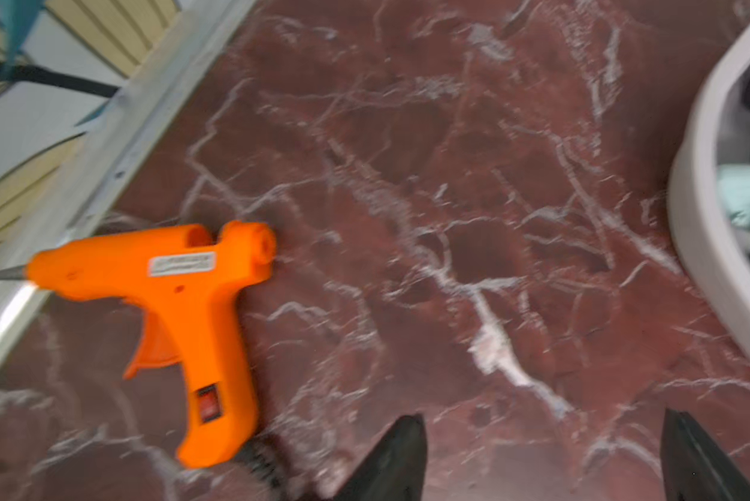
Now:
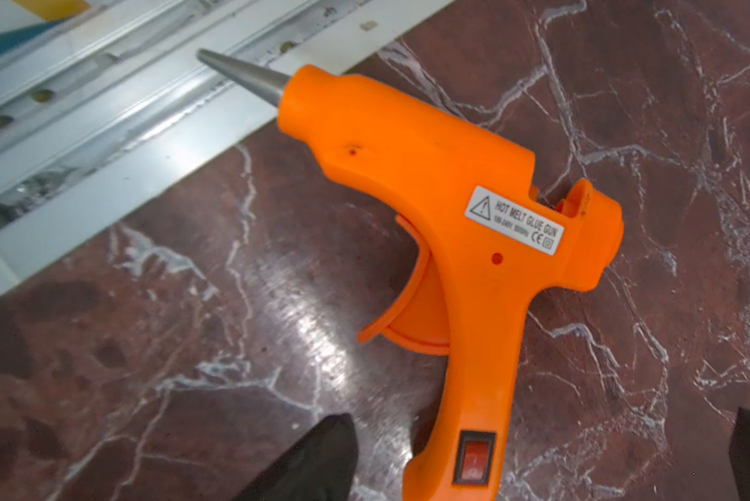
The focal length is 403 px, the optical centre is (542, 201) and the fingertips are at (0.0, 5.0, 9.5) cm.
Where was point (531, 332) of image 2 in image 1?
[256, 324]
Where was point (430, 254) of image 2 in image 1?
[145, 307]
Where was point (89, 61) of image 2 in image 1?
out of view
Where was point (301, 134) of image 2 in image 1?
[48, 285]
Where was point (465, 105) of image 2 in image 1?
[163, 221]
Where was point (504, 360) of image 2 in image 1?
[204, 339]
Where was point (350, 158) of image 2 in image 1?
[72, 282]
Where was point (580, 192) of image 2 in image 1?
[222, 228]
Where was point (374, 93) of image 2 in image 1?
[75, 243]
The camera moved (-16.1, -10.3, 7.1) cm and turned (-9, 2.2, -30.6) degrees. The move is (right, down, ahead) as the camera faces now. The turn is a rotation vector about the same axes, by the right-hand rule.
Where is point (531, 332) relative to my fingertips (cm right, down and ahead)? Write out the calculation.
Match in image 1: (256, 324)
Lens distortion: small
With the camera's turn undone = (256, 324) rotated by (9, -2.2, 30.6) degrees = (227, 95)
Disparity in x = 227 - 531 = -304 px
Pixels from centre = 227 - 542 = -315 px
Depth = (focal length × move right - pixels from centre × move ahead) / disparity = (403 × (-16.1) - (-315) × 7.1) / (-304) = (-6488.3 - (-2236.5)) / (-304) = -4251.8 / (-304) = 14.0 cm
Right of the camera ≈ -0.4 cm
Down from the camera ≈ 4.2 cm
Offset = (right, down, depth) - fingertips = (-0.4, 4.2, 14.0) - (0.0, 5.0, 9.5) = (-0.4, -0.8, 4.5) cm
Would closing now pinch that exact spot? no
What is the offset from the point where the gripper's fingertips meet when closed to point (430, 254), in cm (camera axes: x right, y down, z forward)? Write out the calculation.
Match in image 1: (145, 307)
Lens distortion: small
With the camera's turn undone = (145, 307) rotated by (9, -2.2, 30.6) degrees = (126, 17)
Disparity in x = 126 - 430 = -304 px
Pixels from centre = 126 - 542 = -416 px
Depth = (focal length × move right - pixels from centre × move ahead) / disparity = (403 × (-16.1) - (-416) × 7.1) / (-304) = (-6488.3 - (-2953.6)) / (-304) = -3534.7 / (-304) = 11.6 cm
Right of the camera = (x - centre x) × depth / focal length = (430 - 542) × 11.6 / 403 = -3.2 cm
Down from the camera = (y - centre y) × depth / focal length = (254 - 201) × 11.6 / 403 = 1.5 cm
Offset = (right, down, depth) - fingertips = (-3.2, 1.5, 11.6) - (0.0, 5.0, 9.5) = (-3.2, -3.5, 2.1) cm
Would closing now pinch that exact spot? no
